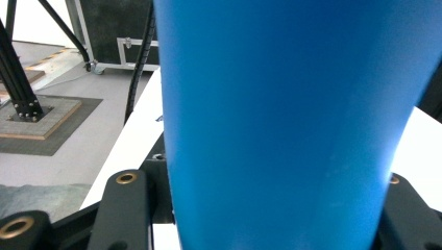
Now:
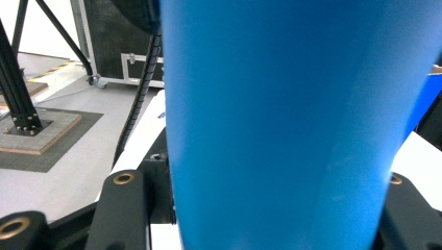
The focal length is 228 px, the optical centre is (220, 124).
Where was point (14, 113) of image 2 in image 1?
[15, 100]
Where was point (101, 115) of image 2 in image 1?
[101, 100]
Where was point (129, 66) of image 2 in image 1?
[126, 50]
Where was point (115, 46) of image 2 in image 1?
[110, 30]
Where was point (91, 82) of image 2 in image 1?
[88, 69]
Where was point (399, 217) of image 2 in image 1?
on the gripper
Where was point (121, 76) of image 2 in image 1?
[118, 61]
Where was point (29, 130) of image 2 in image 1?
[31, 117]
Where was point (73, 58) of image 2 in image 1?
[68, 46]
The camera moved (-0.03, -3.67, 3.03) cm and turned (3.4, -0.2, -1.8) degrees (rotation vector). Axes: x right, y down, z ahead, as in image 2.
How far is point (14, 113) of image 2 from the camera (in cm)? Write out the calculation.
Same point in image 1: (15, 100)
Lens distortion: small
Corrected for the turn = (15, 100) rotated by (-3.4, 0.2, 1.8) degrees = (18, 107)
Parallax in y = 107 - 113 = -6 px, too small to triangulate
Estimated depth ≈ 127.2 cm
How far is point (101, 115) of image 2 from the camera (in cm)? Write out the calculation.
Same point in image 1: (101, 100)
Lens distortion: small
Corrected for the turn = (101, 100) rotated by (-3.4, 0.2, 1.8) degrees = (103, 110)
Parallax in y = 110 - 115 = -5 px, too small to triangulate
Estimated depth ≈ 163.8 cm
